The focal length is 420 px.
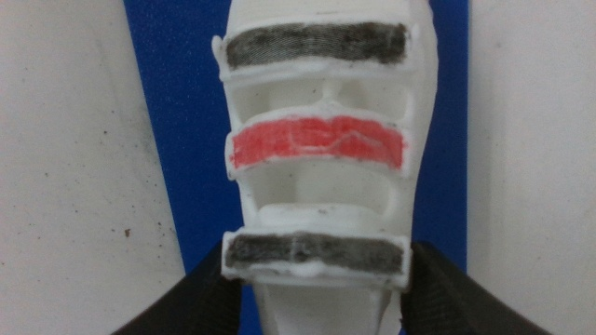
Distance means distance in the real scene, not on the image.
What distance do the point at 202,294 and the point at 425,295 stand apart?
0.053m

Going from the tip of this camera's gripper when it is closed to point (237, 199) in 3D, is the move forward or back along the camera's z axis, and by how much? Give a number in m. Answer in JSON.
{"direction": "forward", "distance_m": 0.043}

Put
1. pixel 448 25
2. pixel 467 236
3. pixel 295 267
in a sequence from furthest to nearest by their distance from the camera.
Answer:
pixel 467 236, pixel 448 25, pixel 295 267

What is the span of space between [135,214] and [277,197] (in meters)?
0.087

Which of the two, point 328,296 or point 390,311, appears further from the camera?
point 390,311

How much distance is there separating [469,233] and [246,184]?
11.2 centimetres

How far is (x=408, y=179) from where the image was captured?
0.510ft

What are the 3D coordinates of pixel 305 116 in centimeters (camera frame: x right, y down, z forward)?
(0.2, -1.1, 9.4)

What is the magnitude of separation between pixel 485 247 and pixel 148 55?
152mm

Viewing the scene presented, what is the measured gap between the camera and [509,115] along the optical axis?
0.519 ft

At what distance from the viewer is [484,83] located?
153mm

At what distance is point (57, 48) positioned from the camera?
14.6 cm

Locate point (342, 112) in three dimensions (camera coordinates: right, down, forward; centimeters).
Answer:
(1.0, -1.2, 9.3)

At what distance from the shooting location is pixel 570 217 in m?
0.170

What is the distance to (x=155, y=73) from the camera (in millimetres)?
148

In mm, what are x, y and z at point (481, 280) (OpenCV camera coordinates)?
(78, 48, 180)

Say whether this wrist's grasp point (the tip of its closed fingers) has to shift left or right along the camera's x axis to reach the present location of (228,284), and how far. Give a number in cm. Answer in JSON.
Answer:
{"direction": "left", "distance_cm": 2.3}

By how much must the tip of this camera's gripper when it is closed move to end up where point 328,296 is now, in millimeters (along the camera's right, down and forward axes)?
(0, -1, -20)

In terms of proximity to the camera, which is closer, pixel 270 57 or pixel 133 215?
pixel 270 57

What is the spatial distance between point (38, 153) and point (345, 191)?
0.401ft

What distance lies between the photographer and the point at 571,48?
0.491ft

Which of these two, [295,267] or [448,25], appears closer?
[295,267]

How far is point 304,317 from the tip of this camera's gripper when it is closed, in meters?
0.017

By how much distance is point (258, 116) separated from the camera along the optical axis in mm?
100

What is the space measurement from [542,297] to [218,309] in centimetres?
15.4

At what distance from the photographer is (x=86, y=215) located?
0.164m

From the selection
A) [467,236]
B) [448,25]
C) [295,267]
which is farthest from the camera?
[467,236]
